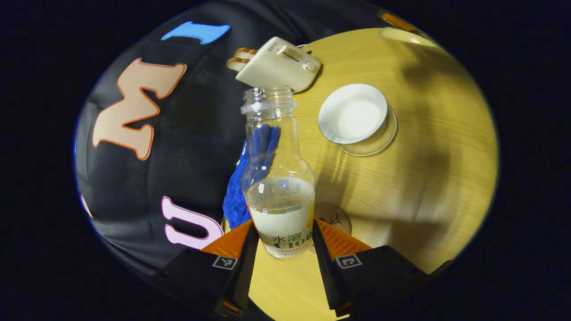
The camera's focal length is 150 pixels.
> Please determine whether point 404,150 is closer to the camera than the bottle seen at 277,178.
no
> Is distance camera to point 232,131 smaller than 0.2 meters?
no
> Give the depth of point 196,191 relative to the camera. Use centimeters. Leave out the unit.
43.2
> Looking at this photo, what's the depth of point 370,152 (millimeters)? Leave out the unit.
153
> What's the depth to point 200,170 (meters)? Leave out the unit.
0.429
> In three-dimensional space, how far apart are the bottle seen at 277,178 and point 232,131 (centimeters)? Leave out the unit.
43.1
